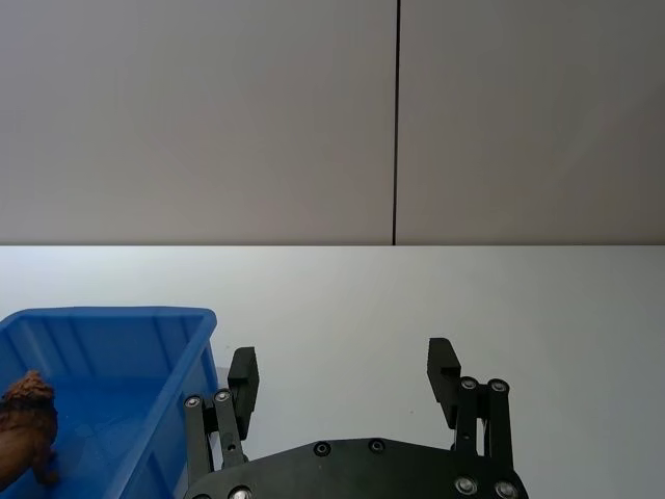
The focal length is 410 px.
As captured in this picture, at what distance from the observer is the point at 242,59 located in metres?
0.49

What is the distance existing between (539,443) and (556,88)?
37.9cm

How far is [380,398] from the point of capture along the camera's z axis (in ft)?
1.12

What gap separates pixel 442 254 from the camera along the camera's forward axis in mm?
545

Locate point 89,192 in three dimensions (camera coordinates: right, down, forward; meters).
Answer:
(-0.353, -0.083, 0.594)

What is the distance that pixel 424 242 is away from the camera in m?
0.57

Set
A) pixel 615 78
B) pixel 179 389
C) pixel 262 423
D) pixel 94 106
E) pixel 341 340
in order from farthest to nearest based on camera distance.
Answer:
pixel 94 106 > pixel 615 78 > pixel 341 340 > pixel 262 423 > pixel 179 389

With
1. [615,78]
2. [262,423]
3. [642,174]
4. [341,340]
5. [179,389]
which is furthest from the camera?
[642,174]

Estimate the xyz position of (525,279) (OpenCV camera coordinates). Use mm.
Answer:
(230, 35, 484)

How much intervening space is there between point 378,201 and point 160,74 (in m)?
0.32

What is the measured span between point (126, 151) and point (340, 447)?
56.2 centimetres

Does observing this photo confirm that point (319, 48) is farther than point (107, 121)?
No

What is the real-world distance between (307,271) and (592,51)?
406 mm

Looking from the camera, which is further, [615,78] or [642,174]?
[642,174]

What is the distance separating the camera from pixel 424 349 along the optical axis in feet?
1.28

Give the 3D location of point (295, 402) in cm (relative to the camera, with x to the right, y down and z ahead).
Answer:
(-3.0, 12.8, 34.2)

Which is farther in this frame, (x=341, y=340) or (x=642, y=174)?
(x=642, y=174)

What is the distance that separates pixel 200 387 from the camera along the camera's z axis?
317mm

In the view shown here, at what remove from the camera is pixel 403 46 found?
462 millimetres

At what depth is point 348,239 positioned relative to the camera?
0.58 m

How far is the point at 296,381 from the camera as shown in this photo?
0.36 metres

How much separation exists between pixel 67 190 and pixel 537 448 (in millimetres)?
658

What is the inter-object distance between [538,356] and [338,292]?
0.22 metres
